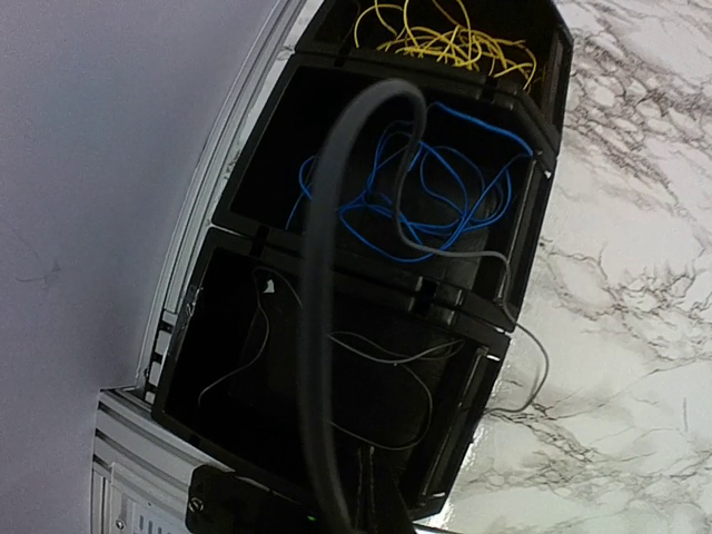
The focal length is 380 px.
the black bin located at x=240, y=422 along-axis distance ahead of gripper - 10.0 centimeters
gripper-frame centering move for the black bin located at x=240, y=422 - 8.1 centimeters left, then 9.3 centimeters down
